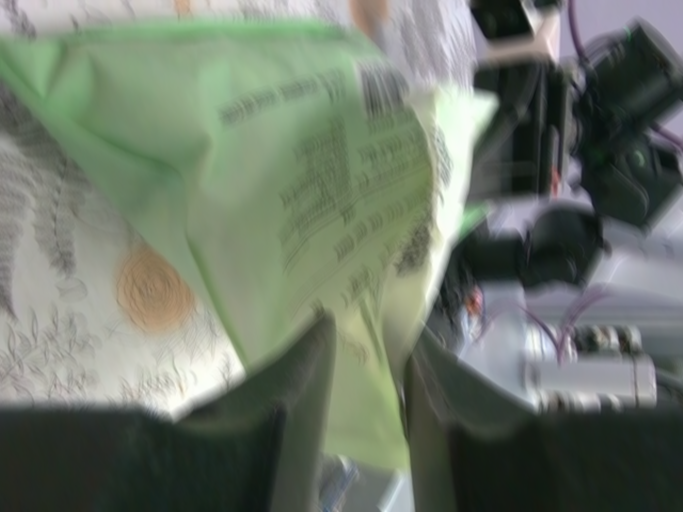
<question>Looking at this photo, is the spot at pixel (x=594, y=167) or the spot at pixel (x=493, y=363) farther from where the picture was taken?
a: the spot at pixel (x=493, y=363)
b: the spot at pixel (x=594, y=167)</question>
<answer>a</answer>
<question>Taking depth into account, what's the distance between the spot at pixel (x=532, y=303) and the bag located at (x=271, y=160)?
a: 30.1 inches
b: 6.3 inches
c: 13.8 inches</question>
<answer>a</answer>
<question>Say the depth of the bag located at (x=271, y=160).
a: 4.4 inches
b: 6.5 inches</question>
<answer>b</answer>
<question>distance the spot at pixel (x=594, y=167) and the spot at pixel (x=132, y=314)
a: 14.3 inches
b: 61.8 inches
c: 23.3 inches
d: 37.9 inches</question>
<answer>a</answer>
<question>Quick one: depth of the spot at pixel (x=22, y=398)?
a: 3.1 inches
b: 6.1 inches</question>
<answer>b</answer>
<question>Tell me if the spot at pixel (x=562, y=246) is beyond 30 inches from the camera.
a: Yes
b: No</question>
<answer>b</answer>
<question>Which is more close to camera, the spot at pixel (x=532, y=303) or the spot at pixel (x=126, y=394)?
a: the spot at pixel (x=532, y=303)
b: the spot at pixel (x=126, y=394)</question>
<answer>b</answer>
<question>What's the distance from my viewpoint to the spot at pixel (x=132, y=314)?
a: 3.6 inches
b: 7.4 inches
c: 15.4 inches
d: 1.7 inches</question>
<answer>b</answer>
